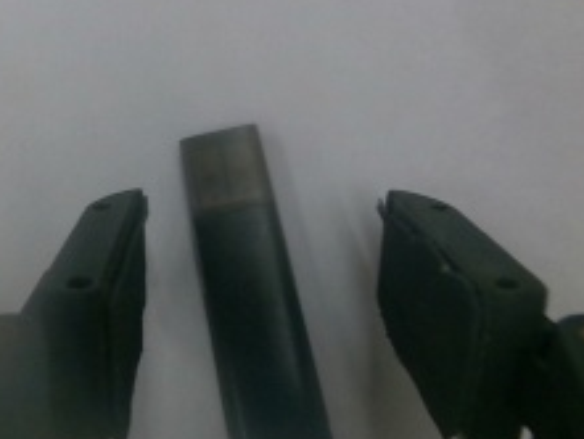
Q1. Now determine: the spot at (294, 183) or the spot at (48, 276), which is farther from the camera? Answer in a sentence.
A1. The spot at (294, 183) sits farther back.

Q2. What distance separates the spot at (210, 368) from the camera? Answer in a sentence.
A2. It's roughly 4.5 inches from the lens.

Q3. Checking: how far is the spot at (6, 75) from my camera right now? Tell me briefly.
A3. Somewhere near 4.6 inches.

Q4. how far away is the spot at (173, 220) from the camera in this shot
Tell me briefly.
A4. About 4.6 inches from the camera.

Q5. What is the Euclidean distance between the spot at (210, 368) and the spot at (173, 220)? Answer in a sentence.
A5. It comes to 1.2 inches.

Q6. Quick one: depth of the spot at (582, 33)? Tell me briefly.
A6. Around 4.9 inches.

